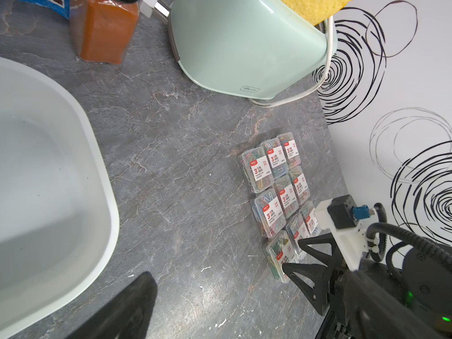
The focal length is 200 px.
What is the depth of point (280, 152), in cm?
39.8
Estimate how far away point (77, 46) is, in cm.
21.2
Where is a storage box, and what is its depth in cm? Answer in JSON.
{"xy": [101, 184], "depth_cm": 16.0}
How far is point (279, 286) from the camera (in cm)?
36.0
